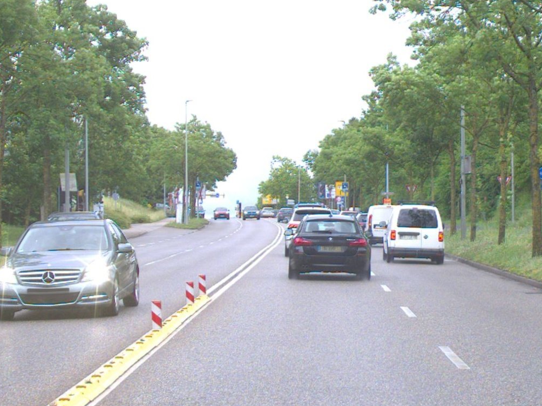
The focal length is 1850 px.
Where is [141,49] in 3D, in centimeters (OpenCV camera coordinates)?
(-464, -547, 6657)

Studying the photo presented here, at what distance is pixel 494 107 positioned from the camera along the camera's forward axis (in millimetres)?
64861

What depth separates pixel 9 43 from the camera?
4572cm

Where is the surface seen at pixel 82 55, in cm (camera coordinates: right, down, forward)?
(-571, -446, 5637)

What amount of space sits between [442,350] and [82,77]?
120 feet

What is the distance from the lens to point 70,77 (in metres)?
55.7

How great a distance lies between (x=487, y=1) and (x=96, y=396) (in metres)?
26.0

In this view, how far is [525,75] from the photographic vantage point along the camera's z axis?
46704 millimetres

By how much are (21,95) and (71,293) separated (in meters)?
30.0

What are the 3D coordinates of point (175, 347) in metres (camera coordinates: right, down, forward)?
(-1.06, 1.59, 20.56)

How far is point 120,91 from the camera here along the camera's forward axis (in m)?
58.7

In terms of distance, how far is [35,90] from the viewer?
185 feet

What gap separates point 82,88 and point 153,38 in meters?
11.0

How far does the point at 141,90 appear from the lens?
2597 inches

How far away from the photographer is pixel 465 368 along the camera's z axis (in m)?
18.1

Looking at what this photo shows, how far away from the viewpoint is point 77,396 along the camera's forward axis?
1507 cm

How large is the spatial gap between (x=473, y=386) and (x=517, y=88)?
40647 mm
